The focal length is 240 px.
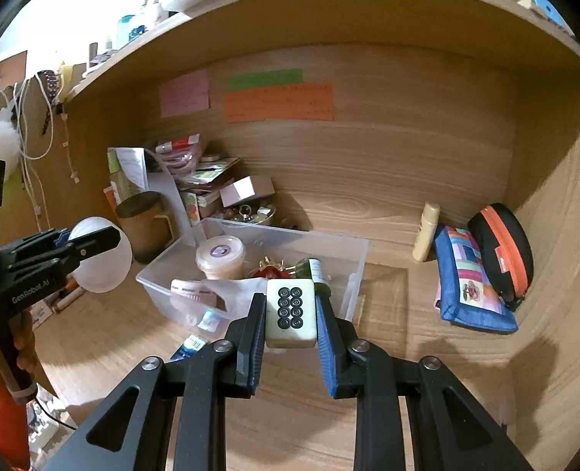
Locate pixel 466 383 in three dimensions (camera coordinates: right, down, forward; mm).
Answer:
(196, 162, 167)

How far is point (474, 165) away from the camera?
27.3cm

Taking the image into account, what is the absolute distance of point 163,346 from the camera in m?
0.239

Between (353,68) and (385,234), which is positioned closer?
(353,68)

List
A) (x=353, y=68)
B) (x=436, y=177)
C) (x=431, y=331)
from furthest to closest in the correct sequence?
(x=436, y=177)
(x=353, y=68)
(x=431, y=331)

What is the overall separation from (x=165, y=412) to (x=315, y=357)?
0.507 feet

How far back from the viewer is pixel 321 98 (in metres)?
0.320

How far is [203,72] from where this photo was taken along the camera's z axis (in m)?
0.348

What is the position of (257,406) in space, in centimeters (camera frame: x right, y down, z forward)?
(-3.1, 16.5, 18.3)

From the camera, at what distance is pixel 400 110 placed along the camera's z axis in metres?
0.285

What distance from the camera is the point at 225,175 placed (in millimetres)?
400

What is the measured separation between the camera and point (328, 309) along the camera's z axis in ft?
0.324

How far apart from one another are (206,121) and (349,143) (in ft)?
0.899

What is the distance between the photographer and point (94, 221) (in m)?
0.148

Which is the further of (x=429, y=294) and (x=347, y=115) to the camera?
(x=347, y=115)

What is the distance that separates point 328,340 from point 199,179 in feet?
1.123

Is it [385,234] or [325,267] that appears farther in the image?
[385,234]

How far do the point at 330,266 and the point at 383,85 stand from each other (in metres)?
0.278

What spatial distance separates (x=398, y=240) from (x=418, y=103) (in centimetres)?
23.7

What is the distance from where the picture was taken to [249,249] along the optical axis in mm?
355

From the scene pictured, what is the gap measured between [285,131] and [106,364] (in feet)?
1.449

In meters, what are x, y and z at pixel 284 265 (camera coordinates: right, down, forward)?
(-0.008, 0.044, 0.340)

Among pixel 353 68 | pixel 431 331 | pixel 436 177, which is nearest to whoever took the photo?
pixel 431 331
